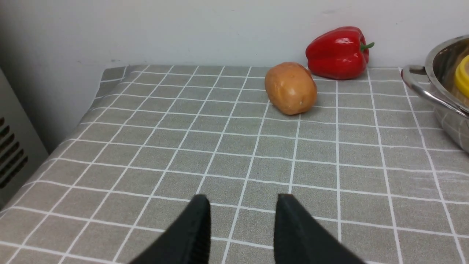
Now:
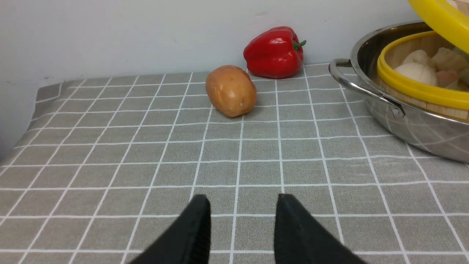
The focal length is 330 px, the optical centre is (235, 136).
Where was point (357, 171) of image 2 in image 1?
[420, 184]
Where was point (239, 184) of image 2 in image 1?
[292, 183]
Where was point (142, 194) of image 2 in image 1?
[197, 181]
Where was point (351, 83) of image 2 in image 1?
[425, 92]
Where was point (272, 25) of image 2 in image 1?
[339, 24]
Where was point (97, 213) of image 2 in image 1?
[154, 193]
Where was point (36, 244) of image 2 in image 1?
[97, 215]
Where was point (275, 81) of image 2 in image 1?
[336, 82]
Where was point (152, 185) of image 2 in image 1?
[206, 173]
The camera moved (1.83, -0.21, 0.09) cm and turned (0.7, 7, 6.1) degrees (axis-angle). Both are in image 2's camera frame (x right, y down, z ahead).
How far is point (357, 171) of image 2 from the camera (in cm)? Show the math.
Match in image 1: (420, 184)
Lens distortion: small
Without the rotation = (420, 184) rotated by (-0.7, -7, -6.1) degrees = (374, 168)
Disparity in x = 374 − 357 = 17 px
Pixels from centre = 374 − 235 = 139 px
Depth = (focal length × move right − pixels from centre × move ahead) / disparity = (330 × 1.83 − 139 × 0.09) / 17 = (603.9 − 12.51) / 17 = 591.39 / 17 = 34.8 cm
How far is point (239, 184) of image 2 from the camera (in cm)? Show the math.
Match in image 1: (292, 183)
Lens distortion: small
Without the rotation = (292, 183) rotated by (-0.7, -7, -6.1) degrees = (256, 182)
Disparity in x = 256 − 239 = 17 px
Pixels from centre = 256 − 235 = 21 px
Depth = (focal length × move right − pixels from centre × move ahead) / disparity = (330 × 1.83 − 21 × 0.09) / 17 = (603.9 − 1.89) / 17 = 602.01 / 17 = 35.4 cm
